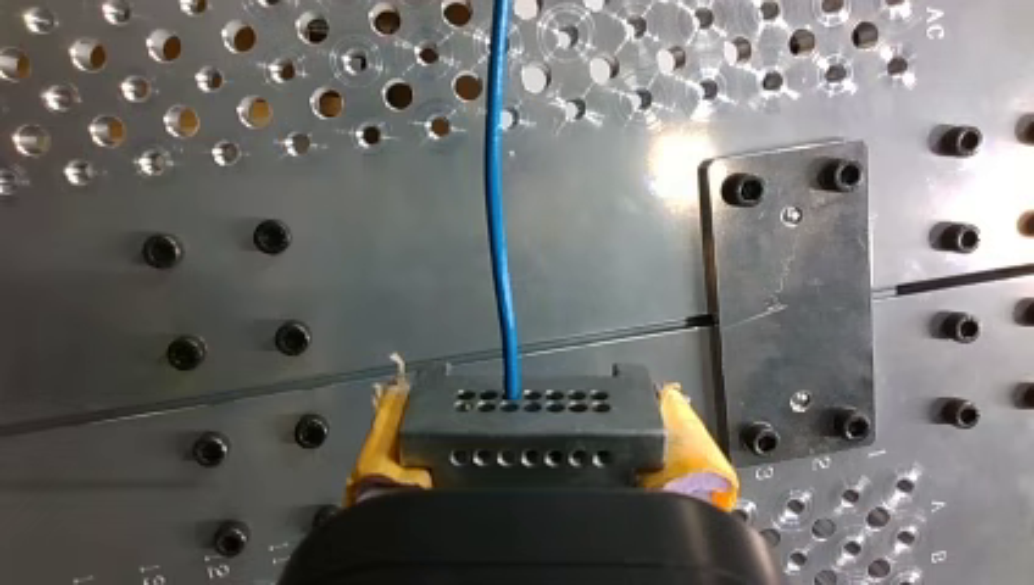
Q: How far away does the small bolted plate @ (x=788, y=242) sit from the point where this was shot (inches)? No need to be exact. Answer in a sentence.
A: From the viewpoint of this photo, the small bolted plate @ (x=788, y=242) is 9in away.
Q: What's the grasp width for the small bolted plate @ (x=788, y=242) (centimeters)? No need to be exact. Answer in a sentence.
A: The true width of the small bolted plate @ (x=788, y=242) is 5cm.
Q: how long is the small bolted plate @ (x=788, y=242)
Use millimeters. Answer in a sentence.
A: From one end to the other, the small bolted plate @ (x=788, y=242) is roughly 99mm.
